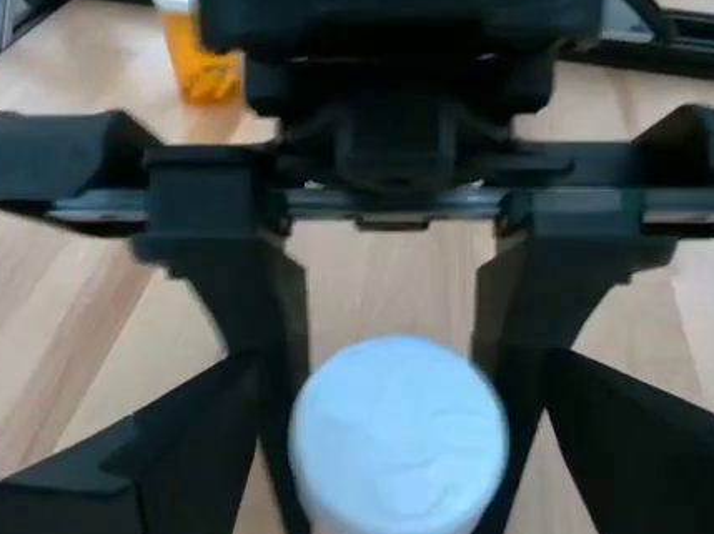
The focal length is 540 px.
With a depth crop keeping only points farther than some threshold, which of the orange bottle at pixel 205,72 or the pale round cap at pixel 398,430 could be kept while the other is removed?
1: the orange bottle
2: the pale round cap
1
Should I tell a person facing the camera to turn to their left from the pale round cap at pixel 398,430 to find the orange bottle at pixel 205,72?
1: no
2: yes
1
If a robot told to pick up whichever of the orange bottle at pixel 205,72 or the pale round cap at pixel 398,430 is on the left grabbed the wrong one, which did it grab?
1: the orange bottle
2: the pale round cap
2
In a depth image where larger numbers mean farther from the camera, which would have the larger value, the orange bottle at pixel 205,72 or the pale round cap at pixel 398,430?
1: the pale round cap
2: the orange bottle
2
